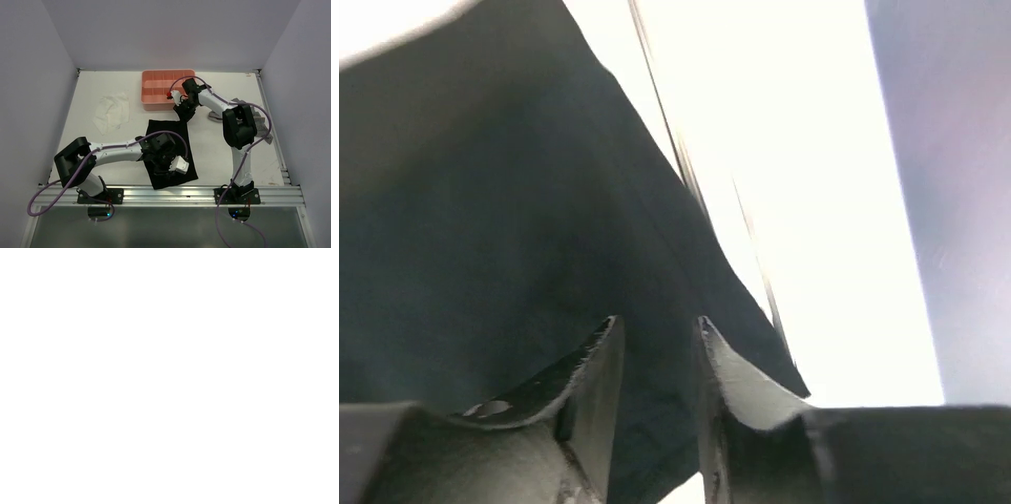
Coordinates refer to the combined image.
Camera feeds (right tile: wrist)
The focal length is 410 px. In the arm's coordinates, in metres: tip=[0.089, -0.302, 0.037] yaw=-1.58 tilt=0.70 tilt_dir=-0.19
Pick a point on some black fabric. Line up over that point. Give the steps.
Black fabric: pixel (498, 210)
Where the gripper would land: (651, 299)
Gap right in the picture ≈ -0.061 m
Gap up in the picture ≈ 0.039 m
Picture right, in the arm's axes = (cos(yaw), sin(yaw)) = (cos(-1.58), sin(-1.58)) = (-0.009, -1.000)
Picture up, in the arm's axes = (-sin(yaw), cos(yaw)) = (1.000, -0.009)
Move = gap right × picture right + gap up × picture up = -0.061 × (-0.009, -1.000) + 0.039 × (1.000, -0.009) = (0.040, 0.061) m
Goal = tip + move = (0.089, -0.302) + (0.040, 0.061) = (0.129, -0.241) m
Length of the move = √(0.040² + 0.061²) = 0.073 m
Lined up before moving (within 0.02 m)? 0.073 ≥ 0.02, so no
